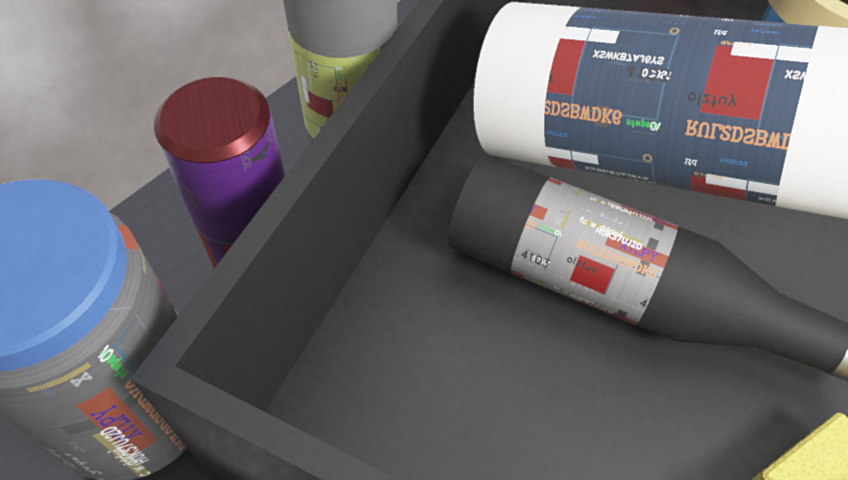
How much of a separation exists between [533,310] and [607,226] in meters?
0.071

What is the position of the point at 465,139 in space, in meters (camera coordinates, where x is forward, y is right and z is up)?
(0.497, 0.029, 0.069)

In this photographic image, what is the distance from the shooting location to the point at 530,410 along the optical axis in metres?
0.391

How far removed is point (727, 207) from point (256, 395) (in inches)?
12.45

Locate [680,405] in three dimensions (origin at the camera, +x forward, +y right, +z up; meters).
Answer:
(0.394, 0.140, -0.090)

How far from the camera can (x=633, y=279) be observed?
1.244 feet

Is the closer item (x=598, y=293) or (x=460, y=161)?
(x=598, y=293)

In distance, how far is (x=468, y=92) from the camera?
52.2cm

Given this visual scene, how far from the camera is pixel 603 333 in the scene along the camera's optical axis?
417mm

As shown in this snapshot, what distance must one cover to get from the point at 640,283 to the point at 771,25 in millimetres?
139

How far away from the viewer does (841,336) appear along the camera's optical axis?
0.370 m

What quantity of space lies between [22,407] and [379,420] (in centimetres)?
17.4

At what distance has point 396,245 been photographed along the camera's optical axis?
1.471 feet

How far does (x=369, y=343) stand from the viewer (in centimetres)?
41.2

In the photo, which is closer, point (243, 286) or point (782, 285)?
point (243, 286)

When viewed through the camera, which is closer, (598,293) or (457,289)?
(598,293)

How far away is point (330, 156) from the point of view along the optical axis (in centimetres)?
33.7

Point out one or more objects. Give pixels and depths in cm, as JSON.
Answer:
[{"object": "bottle", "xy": [635, 266], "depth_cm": 37.8}]
